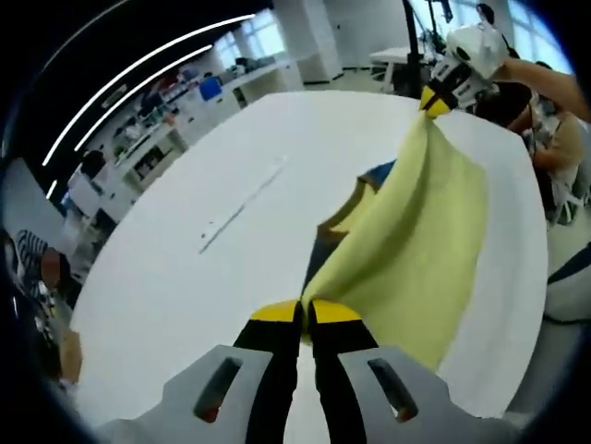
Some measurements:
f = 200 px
Tell me how far into the scene the point at (271,226) sits, measured from the camera. [metres] Number only. -> 0.321
If I'm looking through this camera, how far away is the point at (393,110), in metres? Number only. -> 0.464
Tell me the distance from the camera to the point at (230,163). [metres] Number only. -> 0.505
Is the point at (284,84) or the point at (463,149) the nearer one? -> point at (463,149)
Is the point at (300,59) set back farther from the camera than the point at (218,263)? Return a boolean. -> True
